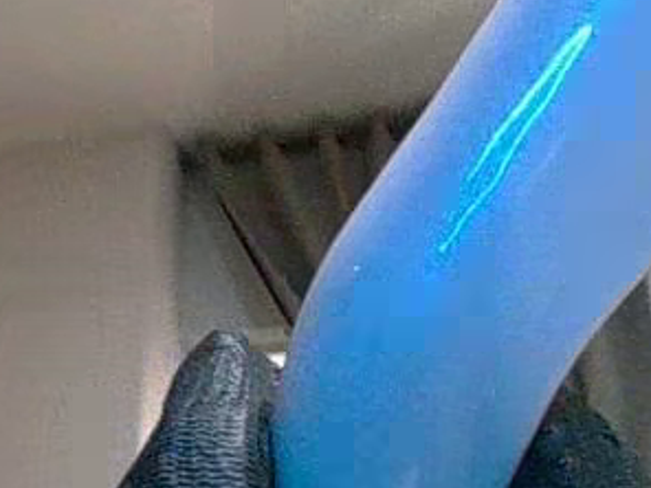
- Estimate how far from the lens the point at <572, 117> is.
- 0.071 m.
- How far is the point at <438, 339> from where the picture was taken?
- 0.070 m.
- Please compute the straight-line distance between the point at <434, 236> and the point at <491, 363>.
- 0.011 m.
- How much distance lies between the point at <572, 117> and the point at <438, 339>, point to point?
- 0.020 m.
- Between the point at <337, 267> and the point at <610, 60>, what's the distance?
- 0.027 m.
